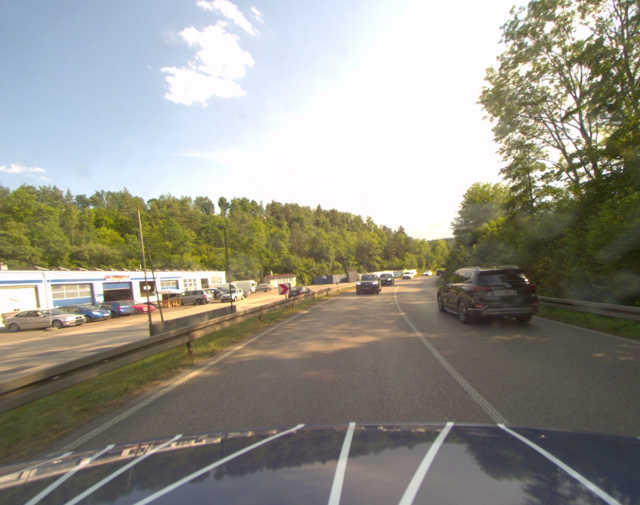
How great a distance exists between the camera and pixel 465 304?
7684mm

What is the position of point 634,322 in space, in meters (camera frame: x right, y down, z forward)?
(7.20, 1.59, 5.65)

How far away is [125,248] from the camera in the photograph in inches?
3083

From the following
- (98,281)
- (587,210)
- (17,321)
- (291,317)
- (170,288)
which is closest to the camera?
(291,317)

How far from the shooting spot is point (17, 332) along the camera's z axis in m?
21.7

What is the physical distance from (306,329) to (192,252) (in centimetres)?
8070

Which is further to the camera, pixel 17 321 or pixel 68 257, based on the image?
pixel 68 257

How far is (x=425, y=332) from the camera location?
7.76 meters

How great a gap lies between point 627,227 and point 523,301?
4.97m

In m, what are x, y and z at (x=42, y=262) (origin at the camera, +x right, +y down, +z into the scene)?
(-51.61, 2.31, 61.41)

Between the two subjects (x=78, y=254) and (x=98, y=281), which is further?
(x=78, y=254)

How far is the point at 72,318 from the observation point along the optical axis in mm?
21917

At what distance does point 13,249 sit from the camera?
185 feet

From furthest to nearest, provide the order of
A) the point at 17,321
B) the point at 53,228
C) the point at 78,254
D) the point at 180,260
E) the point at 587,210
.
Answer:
the point at 180,260 > the point at 78,254 > the point at 53,228 > the point at 17,321 > the point at 587,210

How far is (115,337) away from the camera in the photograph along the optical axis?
15.9 meters

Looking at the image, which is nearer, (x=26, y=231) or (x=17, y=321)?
(x=17, y=321)

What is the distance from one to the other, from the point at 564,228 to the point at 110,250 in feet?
276

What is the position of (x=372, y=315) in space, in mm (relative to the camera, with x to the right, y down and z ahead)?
(2269, 2639, 11552)

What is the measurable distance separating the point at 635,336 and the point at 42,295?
3506 cm

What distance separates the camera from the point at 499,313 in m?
5.70

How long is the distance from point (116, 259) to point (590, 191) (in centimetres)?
8310

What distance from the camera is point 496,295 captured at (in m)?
5.99

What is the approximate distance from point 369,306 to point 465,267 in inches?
749
